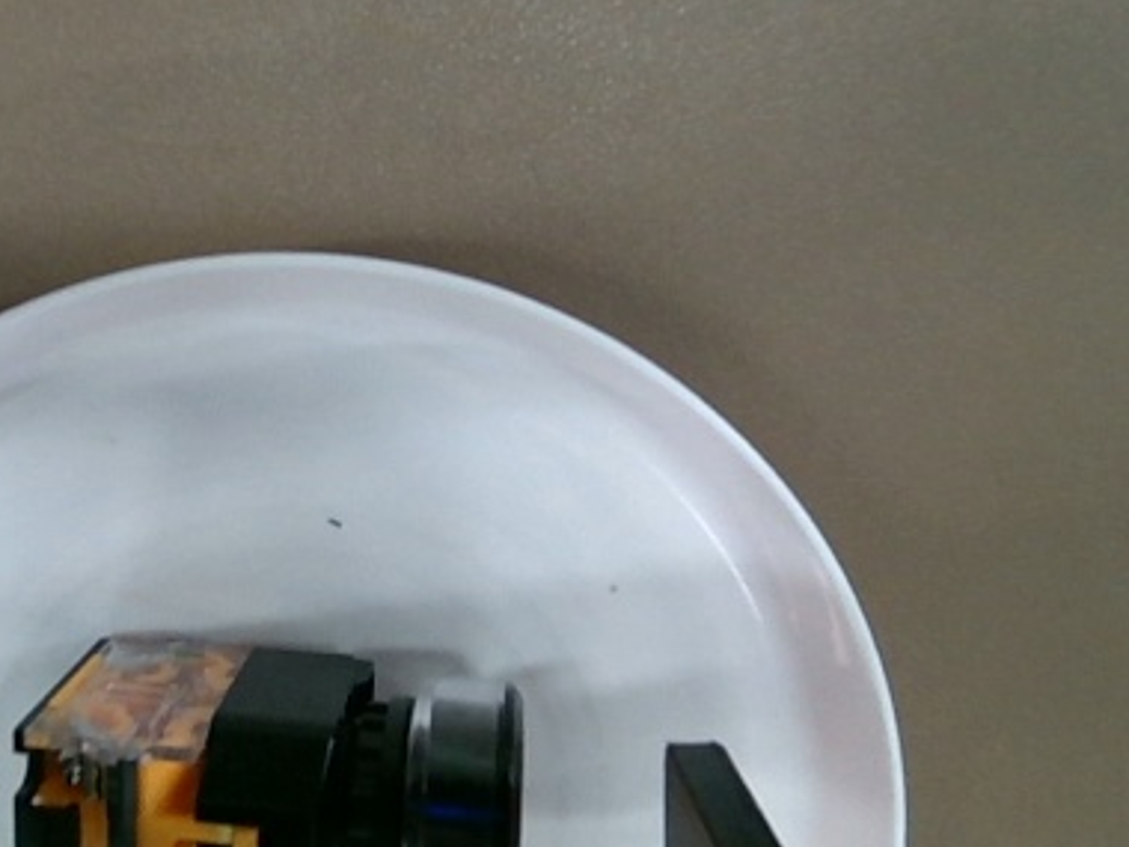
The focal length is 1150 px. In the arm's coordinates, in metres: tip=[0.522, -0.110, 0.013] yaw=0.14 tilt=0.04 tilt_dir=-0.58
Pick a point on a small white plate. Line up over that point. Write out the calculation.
Small white plate: at (399, 465)
Going straight down, the gripper lands at: (325, 768)
Error right in the picture: about 0.012 m
Error up in the picture: about 0.040 m
Picture right, in the arm's axes = (cos(yaw), sin(yaw)) = (cos(0.14), sin(0.14)) = (0.990, 0.140)
Picture up, in the arm's axes = (-sin(yaw), cos(yaw)) = (-0.140, 0.990)
Move = error right * picture right + error up * picture up = 0.012 * (0.990, 0.140) + 0.040 * (-0.140, 0.990) = (0.006, 0.041) m
New position = tip + move = (0.522, -0.110) + (0.006, 0.041) = (0.528, -0.069) m
Distance to move = sqrt(0.006^2 + 0.041^2) = 0.041 m
Lined up already (within 0.02 m)? 0.041 >= 0.02, so no
